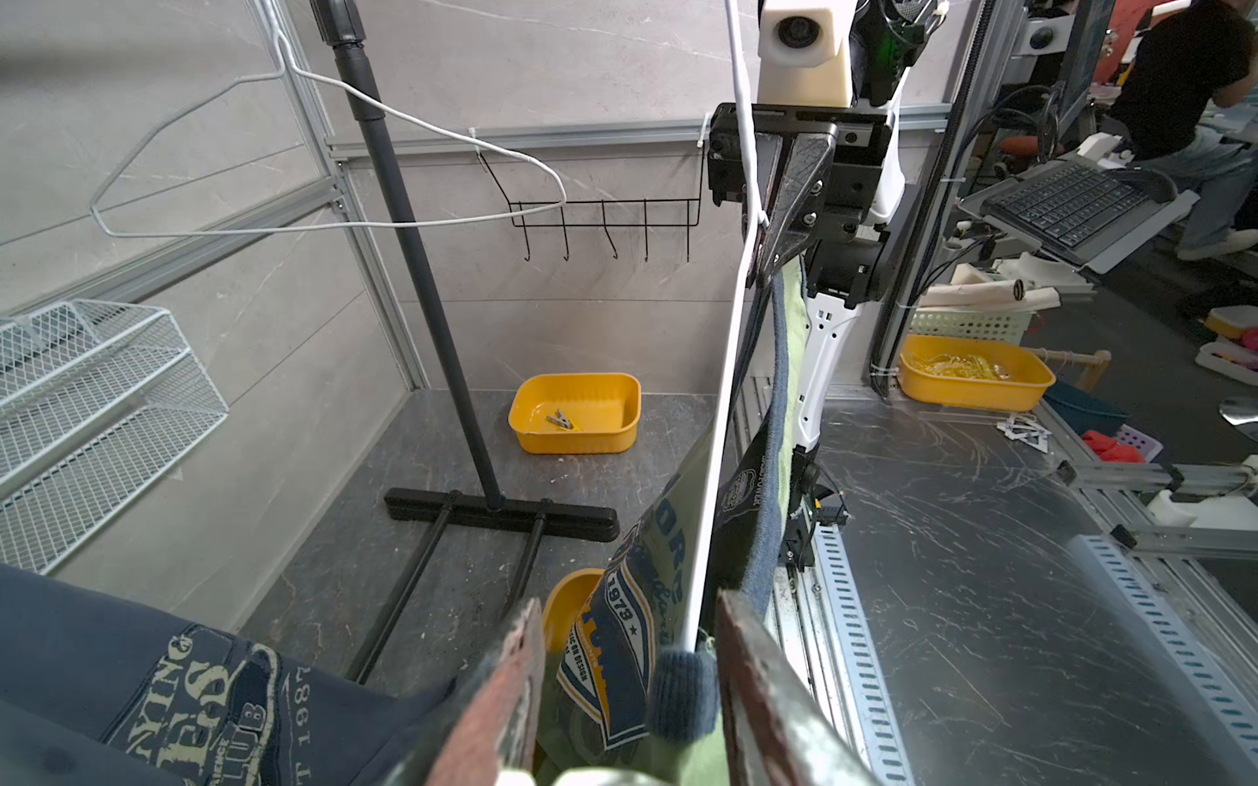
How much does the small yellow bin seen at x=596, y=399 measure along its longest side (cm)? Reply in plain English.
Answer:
I'd guess 25.6 cm.
